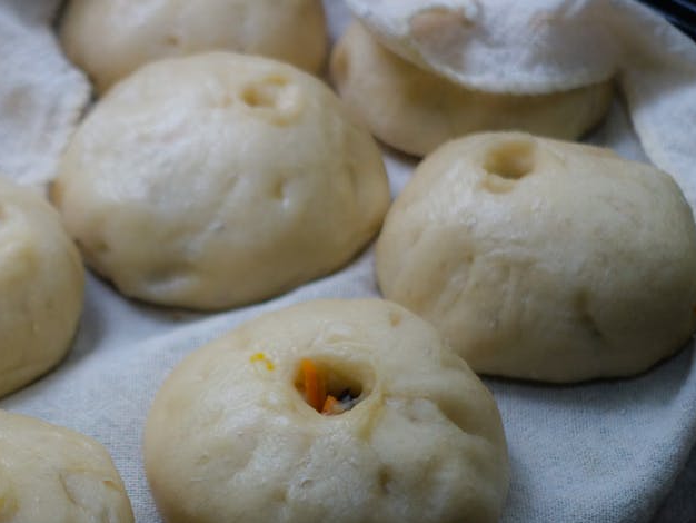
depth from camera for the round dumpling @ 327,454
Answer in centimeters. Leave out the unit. 42.6
